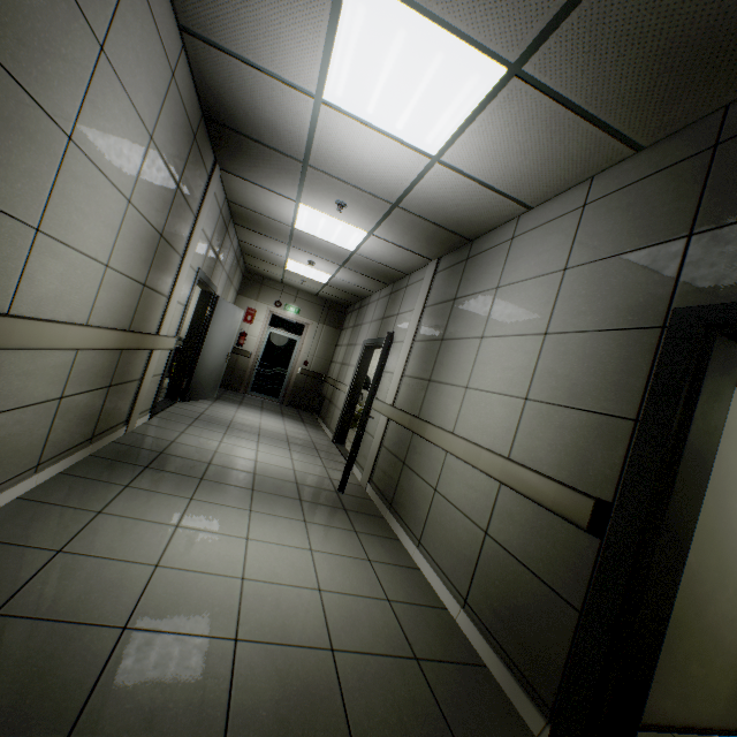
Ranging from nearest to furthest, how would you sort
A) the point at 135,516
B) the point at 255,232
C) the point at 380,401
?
the point at 135,516
the point at 380,401
the point at 255,232

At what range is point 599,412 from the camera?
2.04 metres

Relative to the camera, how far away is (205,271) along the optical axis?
555 cm

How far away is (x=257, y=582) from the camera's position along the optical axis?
2.30 meters

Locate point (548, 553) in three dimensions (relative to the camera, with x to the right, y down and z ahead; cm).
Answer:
(101, 103, 206)

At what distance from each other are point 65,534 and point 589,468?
302 centimetres

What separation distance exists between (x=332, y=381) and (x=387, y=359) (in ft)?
12.4

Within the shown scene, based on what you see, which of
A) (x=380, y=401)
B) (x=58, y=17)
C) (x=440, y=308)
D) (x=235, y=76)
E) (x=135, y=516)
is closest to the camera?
(x=58, y=17)

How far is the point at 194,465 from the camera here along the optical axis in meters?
3.87

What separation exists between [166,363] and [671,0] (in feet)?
18.0

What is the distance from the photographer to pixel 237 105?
3.12 m

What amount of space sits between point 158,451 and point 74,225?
8.47 feet

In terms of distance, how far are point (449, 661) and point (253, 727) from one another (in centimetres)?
120

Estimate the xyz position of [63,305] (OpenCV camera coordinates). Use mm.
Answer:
(-1857, -383, 2246)

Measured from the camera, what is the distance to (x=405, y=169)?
10.7ft

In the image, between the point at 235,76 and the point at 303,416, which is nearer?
the point at 235,76

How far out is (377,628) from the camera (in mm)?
2221

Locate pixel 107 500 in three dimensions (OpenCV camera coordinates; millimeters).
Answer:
(-1901, 961, 2686)

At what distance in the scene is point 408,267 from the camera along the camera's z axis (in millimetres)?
5801

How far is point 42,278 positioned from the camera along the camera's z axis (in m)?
1.97

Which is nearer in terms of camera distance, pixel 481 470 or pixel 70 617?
pixel 70 617

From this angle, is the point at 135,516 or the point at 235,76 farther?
the point at 235,76

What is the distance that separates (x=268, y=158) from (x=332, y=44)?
177cm
